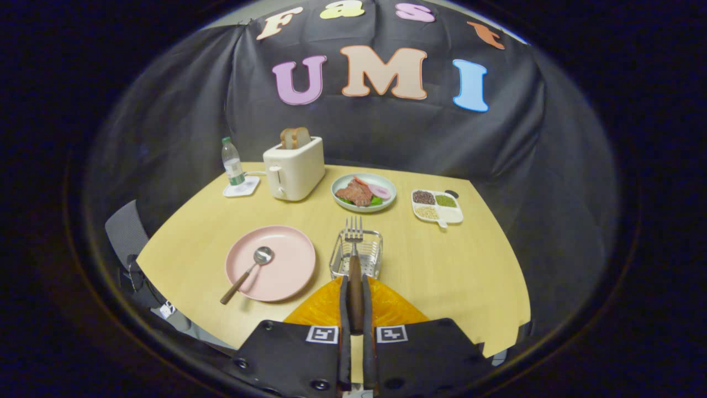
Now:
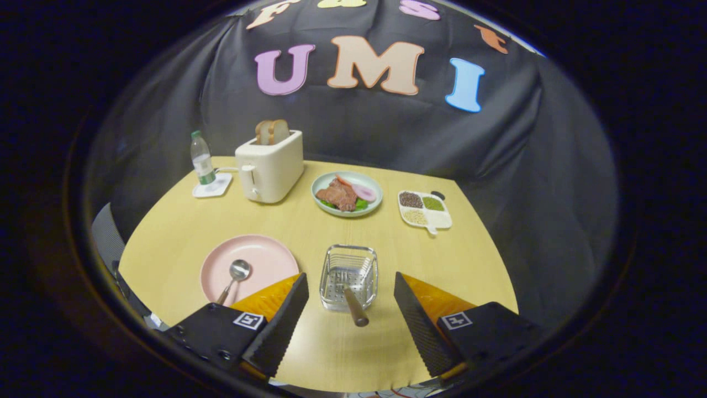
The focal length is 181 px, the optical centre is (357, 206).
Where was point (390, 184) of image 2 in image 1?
[405, 184]
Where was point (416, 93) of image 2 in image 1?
[425, 97]
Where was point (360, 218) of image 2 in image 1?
[375, 213]
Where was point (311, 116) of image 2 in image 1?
[329, 123]
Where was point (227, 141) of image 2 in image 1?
[254, 149]
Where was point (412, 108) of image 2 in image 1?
[423, 112]
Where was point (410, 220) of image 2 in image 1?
[421, 215]
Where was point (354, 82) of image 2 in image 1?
[367, 90]
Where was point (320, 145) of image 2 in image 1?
[339, 150]
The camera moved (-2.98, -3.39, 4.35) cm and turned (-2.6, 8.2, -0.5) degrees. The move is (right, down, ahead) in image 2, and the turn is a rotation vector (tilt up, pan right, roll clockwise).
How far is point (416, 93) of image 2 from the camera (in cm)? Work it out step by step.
In image 1: (425, 97)
Lens distortion: too large to triangulate
Estimated depth: about 53.6 cm
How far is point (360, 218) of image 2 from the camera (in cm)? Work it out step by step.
In image 1: (375, 213)
Lens distortion: small
Without the rotation = (375, 213) rotated by (2.6, -8.2, 0.5) degrees = (349, 205)
Disparity in y = 205 - 218 = -13 px
Pixels from centre = 205 - 206 = -1 px
Depth = (focal length * move down - pixels from centre * move ahead) / disparity = (181 * (-3.39) - (-1) * 4.35) / (-13) = (-613.59 - (-4.35)) / (-13) = -609.24 / (-13) = 46.9 cm
